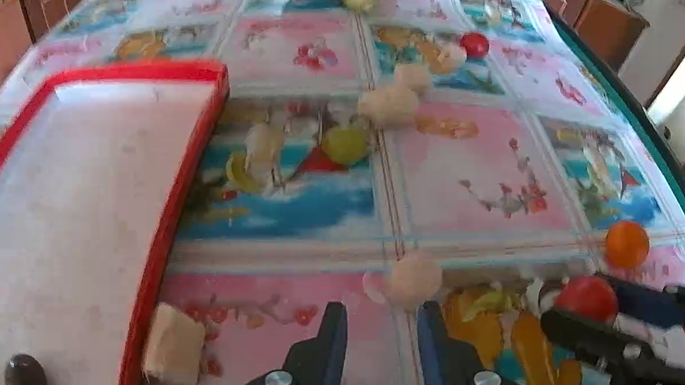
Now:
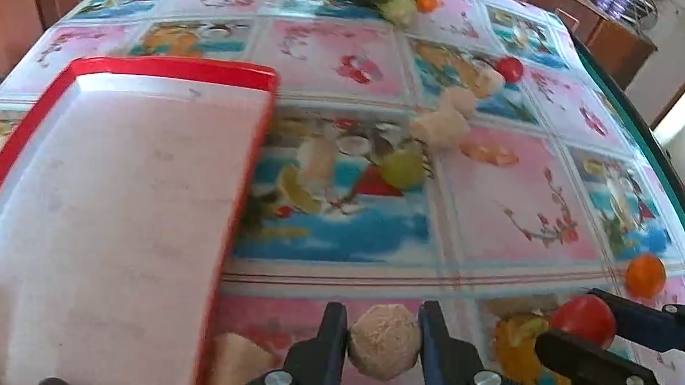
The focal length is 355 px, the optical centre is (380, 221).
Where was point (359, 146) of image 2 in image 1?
[307, 128]
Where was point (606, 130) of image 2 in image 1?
[585, 100]
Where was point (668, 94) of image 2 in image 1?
[662, 68]
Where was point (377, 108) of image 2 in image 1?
[329, 91]
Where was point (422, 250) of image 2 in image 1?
[365, 223]
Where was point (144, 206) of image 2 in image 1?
[107, 199]
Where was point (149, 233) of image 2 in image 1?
[109, 223]
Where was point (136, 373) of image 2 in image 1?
[92, 348]
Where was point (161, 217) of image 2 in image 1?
[120, 207]
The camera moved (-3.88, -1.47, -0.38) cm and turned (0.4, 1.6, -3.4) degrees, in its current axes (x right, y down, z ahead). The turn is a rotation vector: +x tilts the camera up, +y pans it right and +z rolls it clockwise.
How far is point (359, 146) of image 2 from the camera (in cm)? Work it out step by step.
Same point in image 1: (307, 128)
Lens distortion: small
With the camera's turn undone = (307, 128) rotated by (-0.4, -1.6, 3.4) degrees = (302, 126)
Disparity in x = 302 − 359 = -57 px
Pixels from centre = 302 − 380 = -78 px
Depth = (focal length × move right − pixels from centre × move ahead) ÷ disparity = (355 × (-3.88) − (-78) × (-0.38)) ÷ (-57) = (-1377.4 − 29.64) ÷ (-57) = -1407.04 ÷ (-57) = 24.7 cm
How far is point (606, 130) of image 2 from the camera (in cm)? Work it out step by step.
Same point in image 1: (585, 100)
Lens distortion: too large to triangulate
Depth ≈ 36.0 cm
